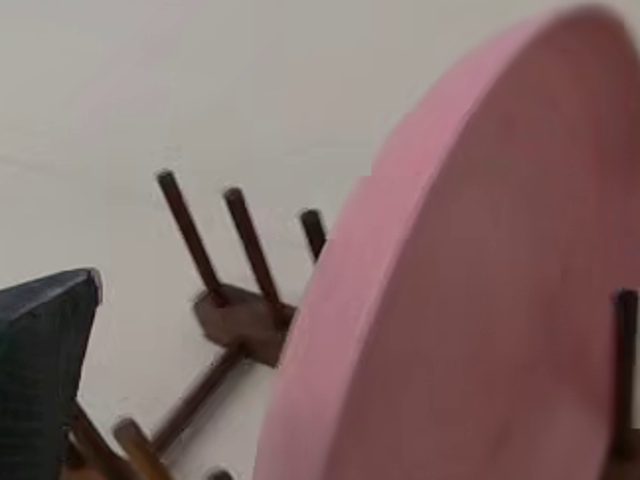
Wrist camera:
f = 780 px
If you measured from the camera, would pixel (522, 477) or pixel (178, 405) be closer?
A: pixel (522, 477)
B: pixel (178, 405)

A

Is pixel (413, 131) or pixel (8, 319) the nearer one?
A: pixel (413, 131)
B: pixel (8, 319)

B

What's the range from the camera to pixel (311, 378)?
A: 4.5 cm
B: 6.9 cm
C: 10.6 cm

C

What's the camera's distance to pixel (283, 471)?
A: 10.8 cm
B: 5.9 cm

A

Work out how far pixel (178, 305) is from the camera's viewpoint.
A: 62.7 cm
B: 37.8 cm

B

